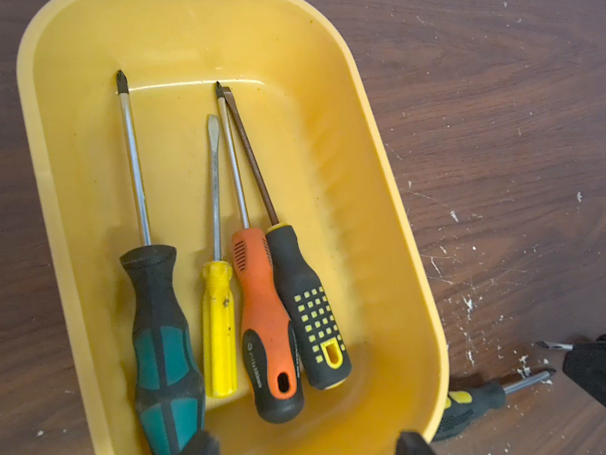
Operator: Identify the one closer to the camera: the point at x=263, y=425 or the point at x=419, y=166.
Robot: The point at x=263, y=425
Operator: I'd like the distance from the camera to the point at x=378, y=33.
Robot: ~334 mm
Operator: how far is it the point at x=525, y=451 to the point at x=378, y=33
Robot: ~340 mm
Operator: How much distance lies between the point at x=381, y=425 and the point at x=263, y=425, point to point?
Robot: ~66 mm
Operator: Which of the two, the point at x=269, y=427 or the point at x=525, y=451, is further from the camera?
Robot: The point at x=525, y=451
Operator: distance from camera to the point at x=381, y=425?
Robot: ~202 mm
